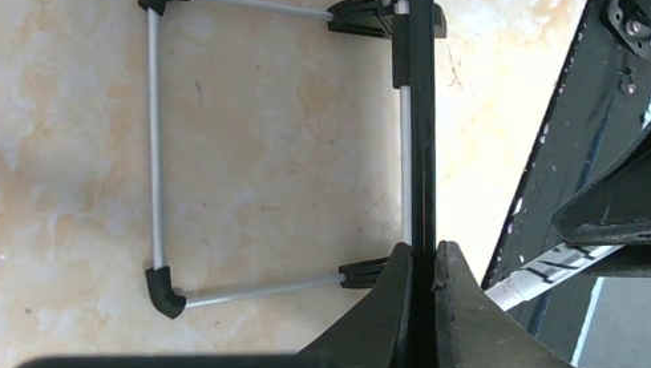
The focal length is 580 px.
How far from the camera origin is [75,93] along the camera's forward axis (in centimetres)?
27.0

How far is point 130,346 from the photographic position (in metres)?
0.283

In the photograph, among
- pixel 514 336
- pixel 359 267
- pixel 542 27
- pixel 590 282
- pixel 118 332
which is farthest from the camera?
pixel 590 282

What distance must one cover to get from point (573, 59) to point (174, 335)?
355mm

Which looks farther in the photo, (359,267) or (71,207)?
(359,267)

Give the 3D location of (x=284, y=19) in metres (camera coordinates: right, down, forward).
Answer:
(-0.020, -0.088, 0.316)

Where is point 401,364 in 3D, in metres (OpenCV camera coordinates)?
(0.010, 0.023, 0.073)

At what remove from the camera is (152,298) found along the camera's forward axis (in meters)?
0.283

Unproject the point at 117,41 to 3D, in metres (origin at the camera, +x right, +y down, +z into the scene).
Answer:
(-0.092, -0.064, 0.278)

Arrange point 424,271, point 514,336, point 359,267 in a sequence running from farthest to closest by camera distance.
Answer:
1. point 359,267
2. point 424,271
3. point 514,336

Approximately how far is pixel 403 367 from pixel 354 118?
0.899 feet

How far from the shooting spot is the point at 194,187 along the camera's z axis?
29.5cm

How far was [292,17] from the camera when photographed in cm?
31.8

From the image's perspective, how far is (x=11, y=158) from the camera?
0.851ft

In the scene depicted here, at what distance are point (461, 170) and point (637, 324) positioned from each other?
261 millimetres

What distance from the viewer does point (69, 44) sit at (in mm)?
268

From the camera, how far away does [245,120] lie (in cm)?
30.7

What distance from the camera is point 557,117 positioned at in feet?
1.412

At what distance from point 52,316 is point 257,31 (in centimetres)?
16.3

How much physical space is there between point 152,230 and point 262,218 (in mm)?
54

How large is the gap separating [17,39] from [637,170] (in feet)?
0.807

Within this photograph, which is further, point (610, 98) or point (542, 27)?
point (610, 98)

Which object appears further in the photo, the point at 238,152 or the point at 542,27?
the point at 542,27
